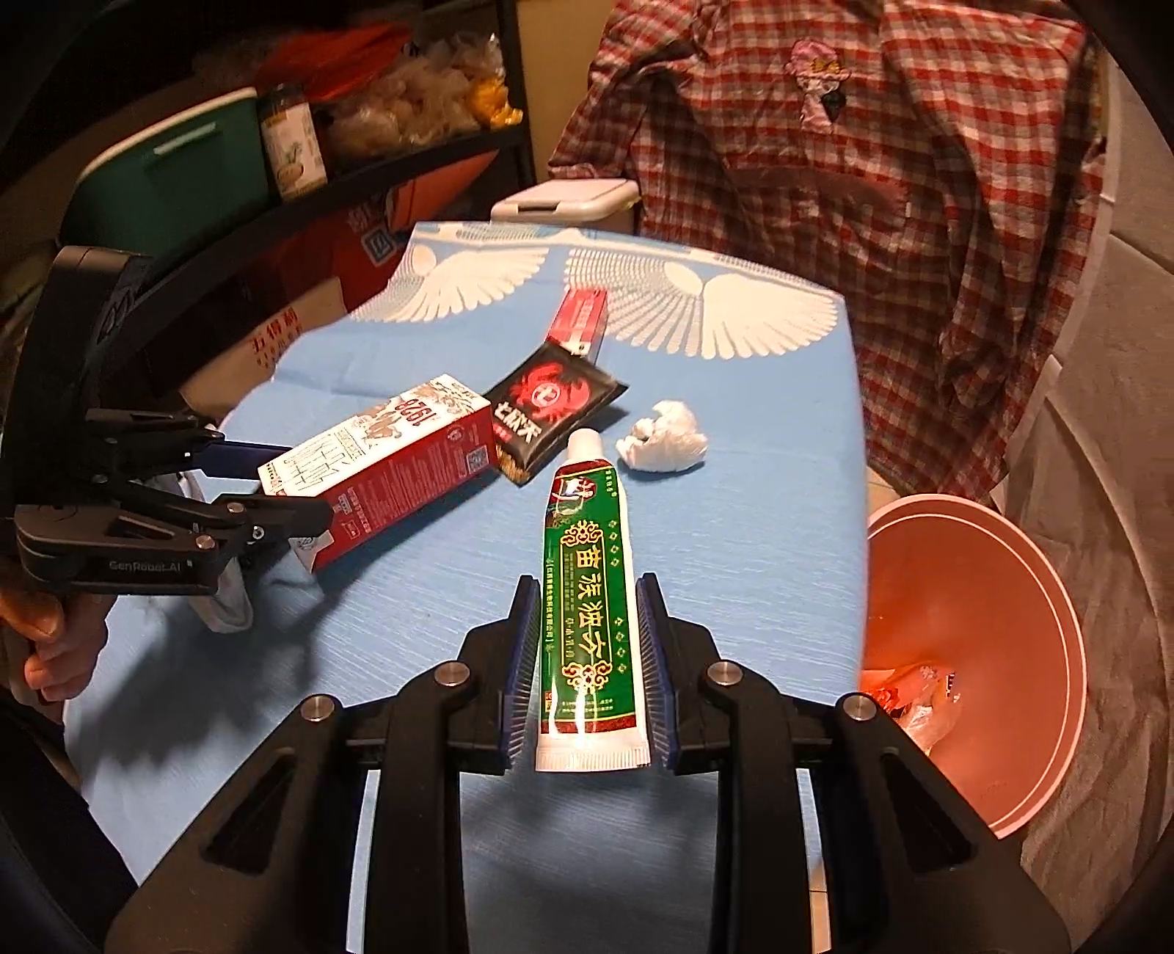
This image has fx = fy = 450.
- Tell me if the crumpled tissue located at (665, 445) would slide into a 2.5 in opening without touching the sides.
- yes
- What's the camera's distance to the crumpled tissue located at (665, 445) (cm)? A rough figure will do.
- 22 cm
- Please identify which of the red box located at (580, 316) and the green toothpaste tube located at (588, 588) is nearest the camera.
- the green toothpaste tube
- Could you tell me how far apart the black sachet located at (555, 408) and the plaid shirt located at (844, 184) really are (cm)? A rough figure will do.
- 54 cm
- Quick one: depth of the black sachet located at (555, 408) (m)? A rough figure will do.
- 0.26 m
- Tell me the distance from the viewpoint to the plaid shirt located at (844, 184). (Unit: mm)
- 432 mm
